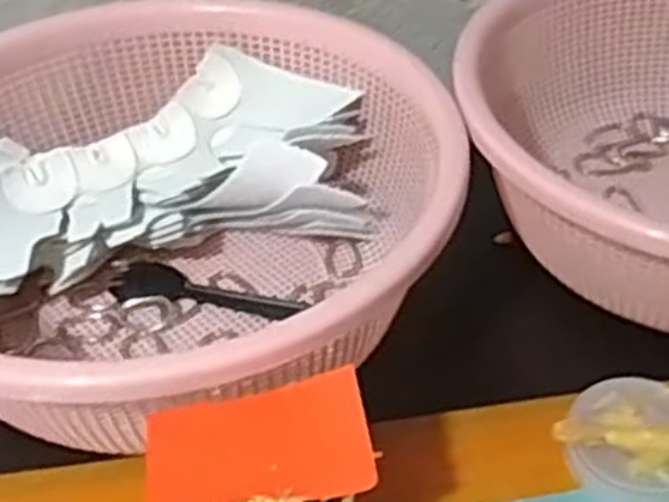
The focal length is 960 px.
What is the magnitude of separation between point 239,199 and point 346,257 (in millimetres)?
68

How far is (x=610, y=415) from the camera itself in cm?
42.6

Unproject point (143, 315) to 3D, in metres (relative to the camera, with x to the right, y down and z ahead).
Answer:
(-0.097, 0.033, 0.501)

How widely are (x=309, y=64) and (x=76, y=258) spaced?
163mm

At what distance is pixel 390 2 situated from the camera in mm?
606

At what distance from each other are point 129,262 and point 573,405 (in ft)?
0.84

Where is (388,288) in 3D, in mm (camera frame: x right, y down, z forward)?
(23, 15, 395)

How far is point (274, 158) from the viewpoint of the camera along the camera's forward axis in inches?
19.49

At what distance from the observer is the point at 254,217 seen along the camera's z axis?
515 millimetres

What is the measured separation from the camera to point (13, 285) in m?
0.48

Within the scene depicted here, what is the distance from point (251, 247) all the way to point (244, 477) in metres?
0.21

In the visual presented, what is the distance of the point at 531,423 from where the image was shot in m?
0.44

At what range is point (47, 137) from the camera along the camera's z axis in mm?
583

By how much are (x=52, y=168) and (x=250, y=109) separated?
0.369 feet

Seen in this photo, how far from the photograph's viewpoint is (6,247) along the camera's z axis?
48.4 centimetres

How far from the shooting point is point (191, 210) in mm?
515

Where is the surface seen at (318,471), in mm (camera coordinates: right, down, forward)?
(-5, 79, 344)
